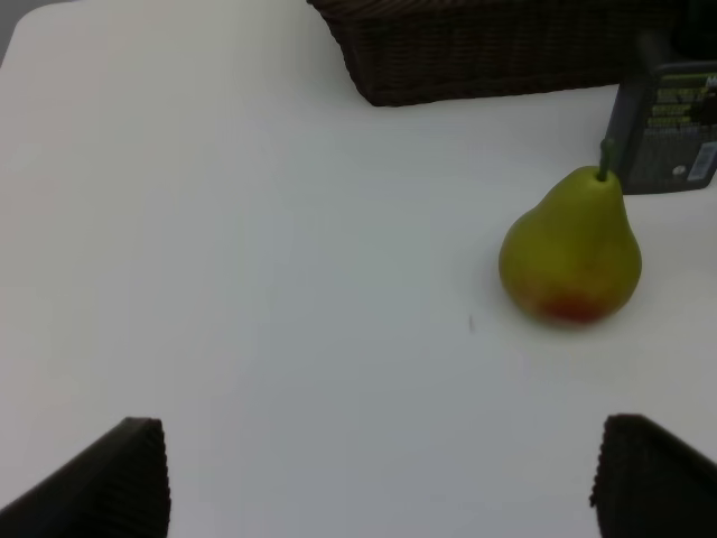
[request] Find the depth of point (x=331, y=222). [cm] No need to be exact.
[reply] It's 42 centimetres away.
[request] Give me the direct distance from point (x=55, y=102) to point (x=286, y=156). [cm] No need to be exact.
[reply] ~18 centimetres
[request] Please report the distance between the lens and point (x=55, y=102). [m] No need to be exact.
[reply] 0.50 metres or so.
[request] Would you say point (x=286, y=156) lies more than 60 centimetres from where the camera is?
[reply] no
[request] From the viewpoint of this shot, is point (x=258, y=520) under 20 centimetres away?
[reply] no
